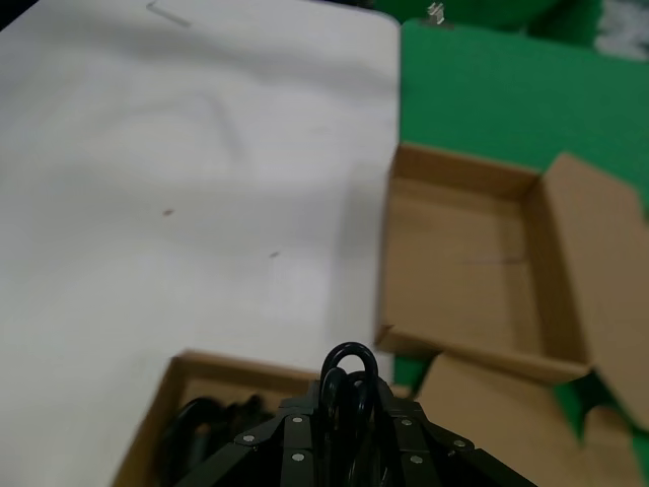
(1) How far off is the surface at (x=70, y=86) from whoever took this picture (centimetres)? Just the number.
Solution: 53.2
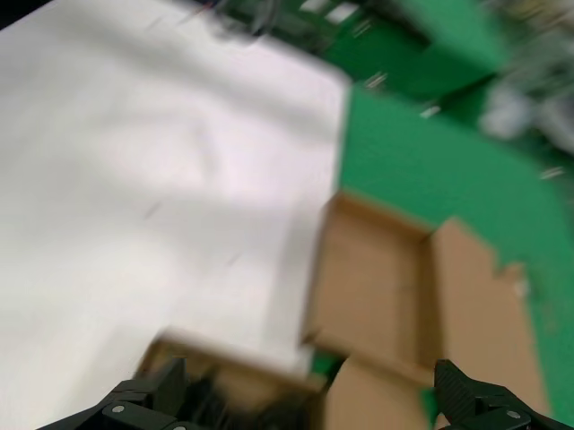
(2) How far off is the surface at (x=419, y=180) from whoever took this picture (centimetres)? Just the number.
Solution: 72.8
